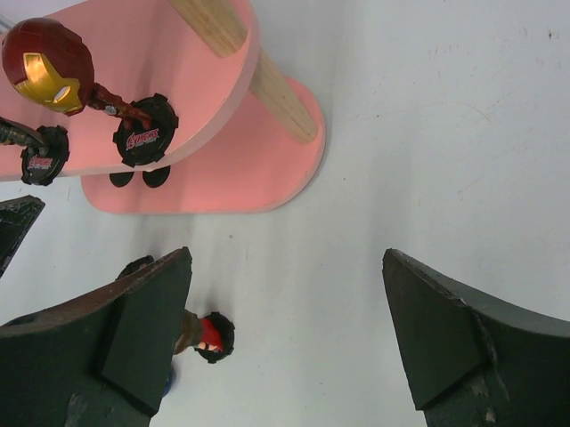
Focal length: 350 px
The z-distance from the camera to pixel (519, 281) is 314 mm.
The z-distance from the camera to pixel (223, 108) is 244 mm.
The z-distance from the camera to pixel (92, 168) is 285 mm.
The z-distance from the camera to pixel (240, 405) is 390 mm.
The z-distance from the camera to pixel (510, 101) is 350 mm.
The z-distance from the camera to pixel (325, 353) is 367 mm.
